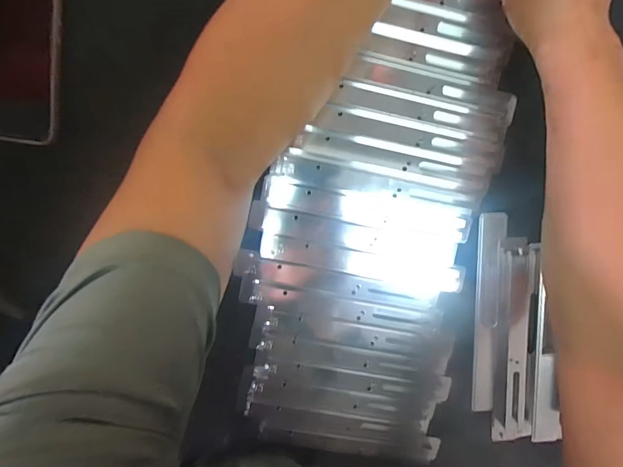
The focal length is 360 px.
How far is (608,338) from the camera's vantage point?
23.2cm

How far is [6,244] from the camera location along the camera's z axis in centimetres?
34.1

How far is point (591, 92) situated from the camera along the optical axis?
242 millimetres

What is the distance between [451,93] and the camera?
32.6 cm

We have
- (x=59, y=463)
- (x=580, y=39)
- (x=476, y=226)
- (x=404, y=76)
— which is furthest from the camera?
(x=476, y=226)

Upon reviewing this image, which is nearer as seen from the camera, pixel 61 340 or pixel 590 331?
pixel 61 340

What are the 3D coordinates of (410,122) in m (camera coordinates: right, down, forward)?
(0.092, -0.104, 0.331)

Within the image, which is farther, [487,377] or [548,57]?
[487,377]

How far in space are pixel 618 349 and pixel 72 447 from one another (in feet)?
0.988

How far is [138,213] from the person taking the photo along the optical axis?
20.7 cm

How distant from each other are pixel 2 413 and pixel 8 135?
0.315 metres

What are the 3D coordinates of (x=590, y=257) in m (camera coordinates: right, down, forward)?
(0.192, 0.016, 0.243)

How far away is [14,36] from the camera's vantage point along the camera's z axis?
1.214 ft

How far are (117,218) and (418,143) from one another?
0.846 feet

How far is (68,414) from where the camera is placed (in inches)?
5.79

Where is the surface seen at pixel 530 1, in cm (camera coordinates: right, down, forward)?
(16.3, -17.3, 26.1)

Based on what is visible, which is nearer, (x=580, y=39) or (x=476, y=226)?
(x=580, y=39)

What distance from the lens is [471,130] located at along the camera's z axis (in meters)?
0.331

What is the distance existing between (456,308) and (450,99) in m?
0.209

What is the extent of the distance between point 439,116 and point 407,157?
1.88 inches

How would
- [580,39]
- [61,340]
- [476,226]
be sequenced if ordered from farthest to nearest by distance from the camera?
[476,226]
[580,39]
[61,340]

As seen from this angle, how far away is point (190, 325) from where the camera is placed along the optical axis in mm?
189

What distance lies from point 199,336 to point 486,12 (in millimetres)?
351
